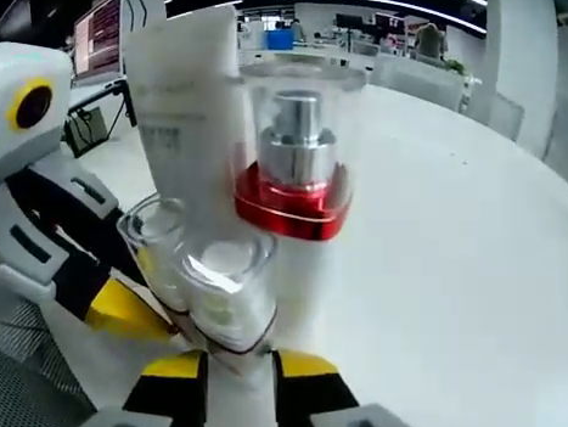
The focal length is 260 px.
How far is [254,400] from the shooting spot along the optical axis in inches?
5.11

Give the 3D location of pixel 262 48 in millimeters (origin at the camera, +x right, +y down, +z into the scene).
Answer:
(-165, -1889, 2477)

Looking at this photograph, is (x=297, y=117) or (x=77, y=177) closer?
(x=297, y=117)

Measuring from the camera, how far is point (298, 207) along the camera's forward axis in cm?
7.6

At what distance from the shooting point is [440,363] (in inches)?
5.73

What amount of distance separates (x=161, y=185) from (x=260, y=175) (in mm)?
51

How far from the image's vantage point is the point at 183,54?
68 millimetres

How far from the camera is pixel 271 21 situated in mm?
4258

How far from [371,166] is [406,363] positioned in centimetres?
27.5

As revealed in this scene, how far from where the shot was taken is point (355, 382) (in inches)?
5.54

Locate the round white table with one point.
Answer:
(488, 262)

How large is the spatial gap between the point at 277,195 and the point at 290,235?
0.042 ft

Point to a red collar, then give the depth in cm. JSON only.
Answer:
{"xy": [296, 189], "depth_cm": 7.7}

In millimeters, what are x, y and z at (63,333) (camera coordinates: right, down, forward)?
(-188, 103, 142)

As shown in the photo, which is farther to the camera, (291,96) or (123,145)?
(123,145)

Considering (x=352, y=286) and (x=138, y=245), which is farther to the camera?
(x=352, y=286)

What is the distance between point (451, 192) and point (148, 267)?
0.387m

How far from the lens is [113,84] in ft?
1.378

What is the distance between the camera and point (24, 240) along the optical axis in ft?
0.239
